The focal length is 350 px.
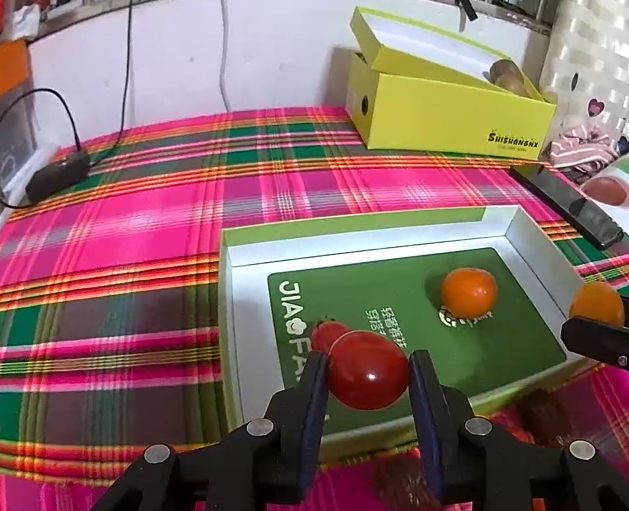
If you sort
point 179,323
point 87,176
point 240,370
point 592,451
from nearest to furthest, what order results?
point 592,451, point 240,370, point 179,323, point 87,176

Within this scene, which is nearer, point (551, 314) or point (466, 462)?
point (466, 462)

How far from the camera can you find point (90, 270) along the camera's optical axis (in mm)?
246

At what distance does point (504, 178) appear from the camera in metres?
0.375

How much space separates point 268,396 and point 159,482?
0.399 ft

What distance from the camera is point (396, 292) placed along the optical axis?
23.4cm

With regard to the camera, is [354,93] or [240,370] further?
[354,93]

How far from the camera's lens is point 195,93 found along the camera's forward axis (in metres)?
0.514

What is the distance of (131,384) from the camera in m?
0.179

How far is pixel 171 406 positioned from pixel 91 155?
0.409 m

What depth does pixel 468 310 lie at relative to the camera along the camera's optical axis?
0.201m

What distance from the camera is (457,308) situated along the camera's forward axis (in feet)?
0.670

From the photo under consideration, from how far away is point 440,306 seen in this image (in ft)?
0.737

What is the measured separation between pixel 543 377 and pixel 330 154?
32.2 cm

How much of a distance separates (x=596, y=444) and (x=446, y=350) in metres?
0.125

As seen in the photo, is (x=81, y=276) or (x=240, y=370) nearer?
(x=240, y=370)

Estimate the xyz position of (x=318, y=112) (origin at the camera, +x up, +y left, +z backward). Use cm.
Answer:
(21.8, -0.1, -49.7)

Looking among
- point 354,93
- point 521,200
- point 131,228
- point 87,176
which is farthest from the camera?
point 354,93

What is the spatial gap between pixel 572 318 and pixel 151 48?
0.620 m

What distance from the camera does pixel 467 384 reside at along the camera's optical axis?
0.594 feet

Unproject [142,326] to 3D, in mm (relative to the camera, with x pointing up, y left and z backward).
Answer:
(-46, 118, -212)

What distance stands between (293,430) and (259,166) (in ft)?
1.056

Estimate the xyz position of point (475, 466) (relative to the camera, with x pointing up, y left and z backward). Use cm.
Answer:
(-4.8, -3.5, -6.1)
